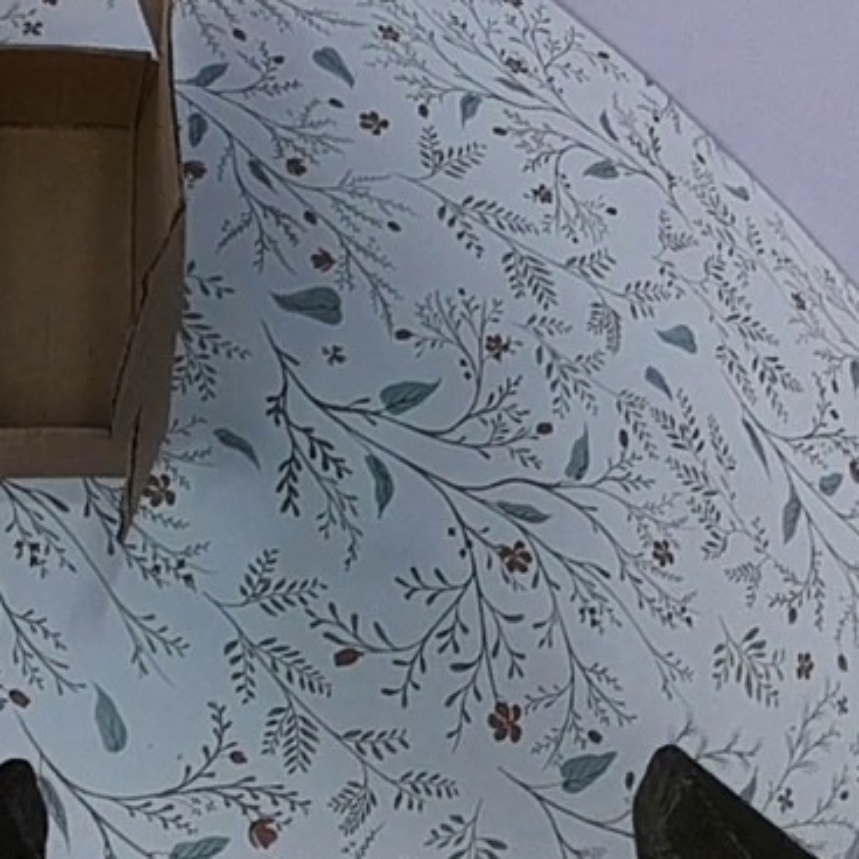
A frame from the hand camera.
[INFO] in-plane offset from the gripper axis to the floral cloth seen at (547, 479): Right 10.5 cm and down 10.7 cm.
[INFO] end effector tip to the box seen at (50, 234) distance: 30.2 cm.
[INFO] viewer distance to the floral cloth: 37.5 cm.
